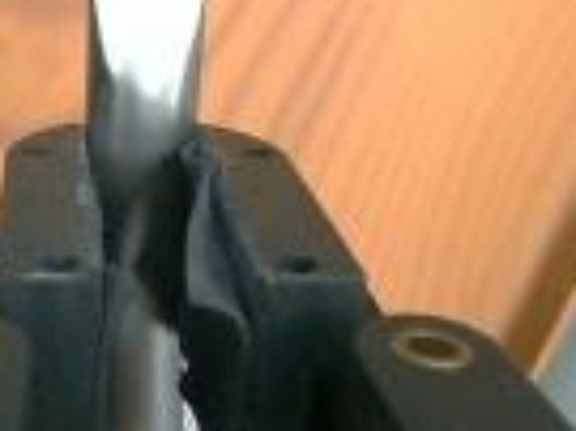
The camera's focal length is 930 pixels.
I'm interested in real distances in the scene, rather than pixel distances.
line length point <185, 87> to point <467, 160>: 136 millimeters
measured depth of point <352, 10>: 220 millimeters
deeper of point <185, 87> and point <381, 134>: Point <381, 134>
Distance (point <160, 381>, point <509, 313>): 143 millimeters
